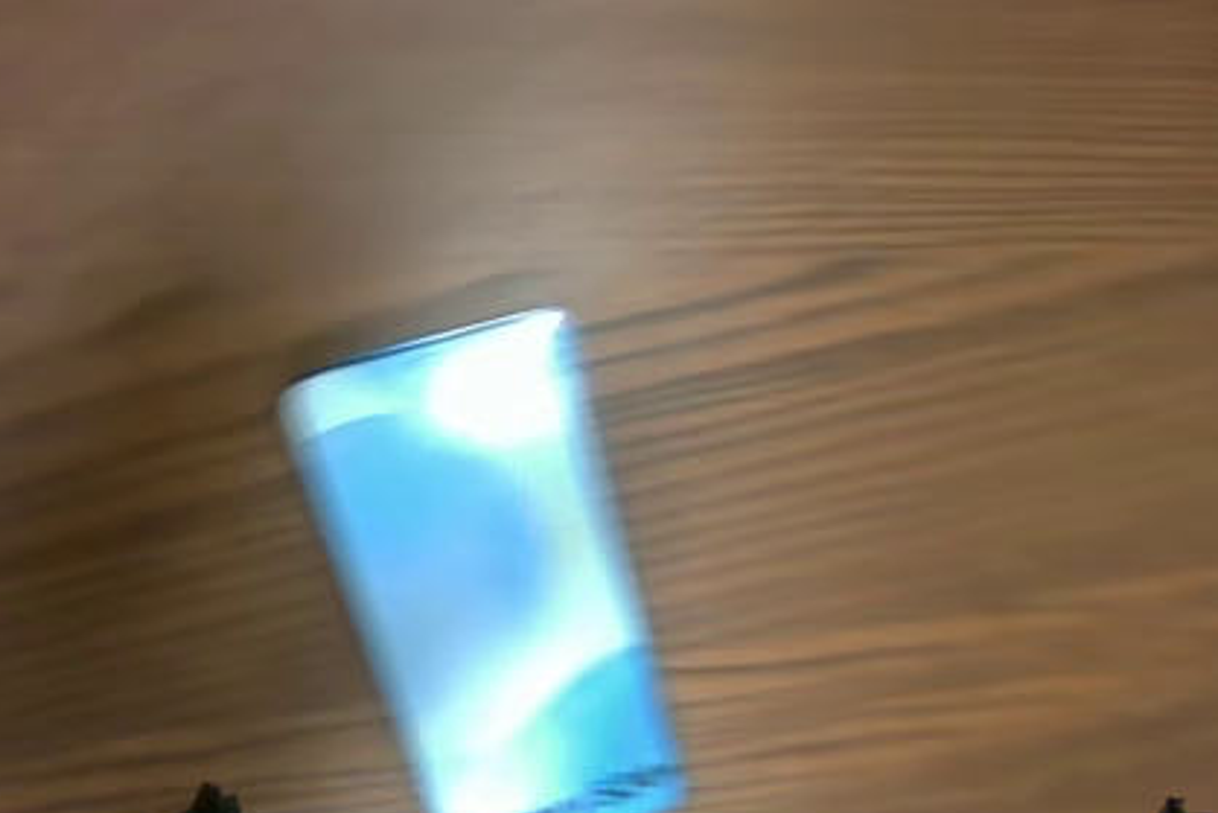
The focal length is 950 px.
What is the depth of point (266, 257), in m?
0.24
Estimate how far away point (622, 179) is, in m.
0.27
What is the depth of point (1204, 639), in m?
0.37
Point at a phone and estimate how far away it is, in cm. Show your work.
Position in the image: (444, 429)
Endpoints: (362, 640), (626, 549)
Size in the image = √((626 - 362)² + (640 - 549)²) = 279 px
Actual size ≈ 7.8 cm
Depth = focal length × actual size / size in the image = 950 × 7.8 / 279 = 26.6 cm
